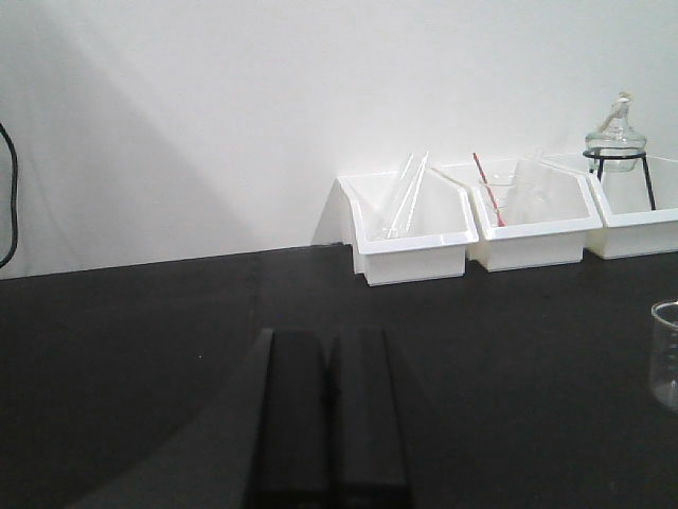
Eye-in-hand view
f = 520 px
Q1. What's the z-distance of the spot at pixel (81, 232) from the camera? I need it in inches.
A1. Around 33.3 in

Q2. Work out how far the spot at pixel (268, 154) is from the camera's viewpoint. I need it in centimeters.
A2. Around 84.0 cm

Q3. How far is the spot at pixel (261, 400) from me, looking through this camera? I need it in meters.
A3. Around 0.088 m

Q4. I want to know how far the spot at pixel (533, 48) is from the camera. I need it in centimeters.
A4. Around 83.4 cm

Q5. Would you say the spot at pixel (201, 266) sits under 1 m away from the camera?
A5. Yes

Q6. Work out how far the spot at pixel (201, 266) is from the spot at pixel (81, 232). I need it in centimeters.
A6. Around 20.5 cm

